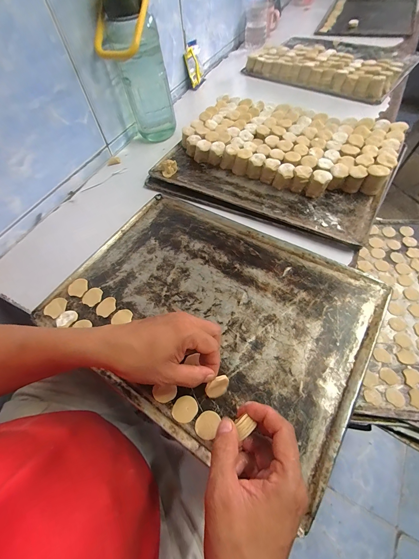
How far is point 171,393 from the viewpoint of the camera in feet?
1.063

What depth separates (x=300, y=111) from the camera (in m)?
0.573

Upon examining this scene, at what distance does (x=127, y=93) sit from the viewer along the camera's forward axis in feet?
2.009

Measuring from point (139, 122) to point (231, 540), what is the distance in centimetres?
82.6

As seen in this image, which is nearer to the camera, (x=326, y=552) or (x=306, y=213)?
(x=306, y=213)

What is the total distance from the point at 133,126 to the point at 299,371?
2.375 ft

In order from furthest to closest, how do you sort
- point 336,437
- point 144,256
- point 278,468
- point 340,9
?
point 340,9
point 144,256
point 336,437
point 278,468

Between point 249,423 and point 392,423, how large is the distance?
1.138 ft

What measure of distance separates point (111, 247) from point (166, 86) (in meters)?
0.450

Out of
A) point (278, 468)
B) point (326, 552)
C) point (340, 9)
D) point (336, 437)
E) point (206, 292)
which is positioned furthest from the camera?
point (340, 9)

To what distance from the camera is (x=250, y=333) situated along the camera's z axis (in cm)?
35.6

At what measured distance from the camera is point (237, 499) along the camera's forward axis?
0.193 meters

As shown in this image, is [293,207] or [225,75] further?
[225,75]

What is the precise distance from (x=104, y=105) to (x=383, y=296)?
0.716 metres

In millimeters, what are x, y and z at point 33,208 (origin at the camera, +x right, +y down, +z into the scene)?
(-366, -147, 513)

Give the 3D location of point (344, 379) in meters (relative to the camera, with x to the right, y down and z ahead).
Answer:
(0.170, 0.125, 0.310)

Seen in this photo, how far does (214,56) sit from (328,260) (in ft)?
3.142

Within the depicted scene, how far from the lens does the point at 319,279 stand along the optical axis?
388 millimetres

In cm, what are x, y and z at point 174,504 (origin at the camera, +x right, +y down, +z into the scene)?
(-5.7, 36.9, 40.5)

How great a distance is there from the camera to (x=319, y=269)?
39.6 centimetres

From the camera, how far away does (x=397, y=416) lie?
42.5cm

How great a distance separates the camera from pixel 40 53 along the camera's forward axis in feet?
1.445

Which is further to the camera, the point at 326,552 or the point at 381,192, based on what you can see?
the point at 326,552
